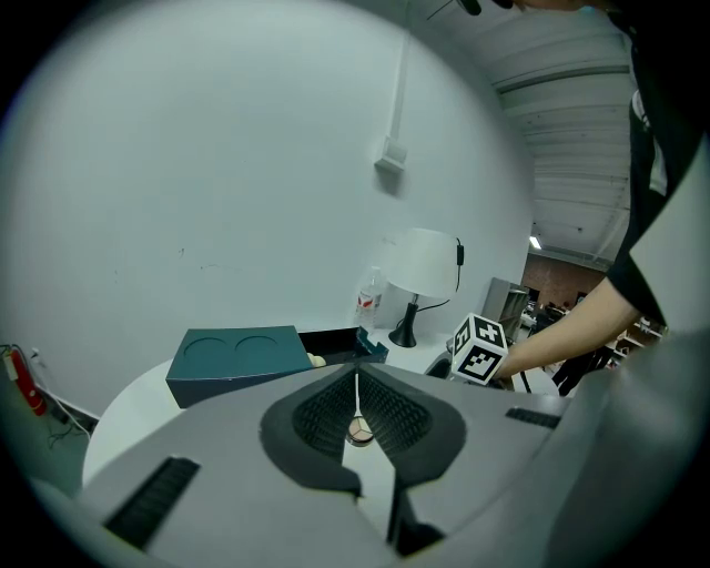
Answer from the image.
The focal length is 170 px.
straight-line distance the compact @ (358, 432) to point (330, 189) ... 21 inches
dist point (405, 398) to point (470, 148) ... 41 inches
the compact @ (358, 432) z-depth ... 8 inches
more distant of point (470, 148) / point (205, 359) ... point (470, 148)
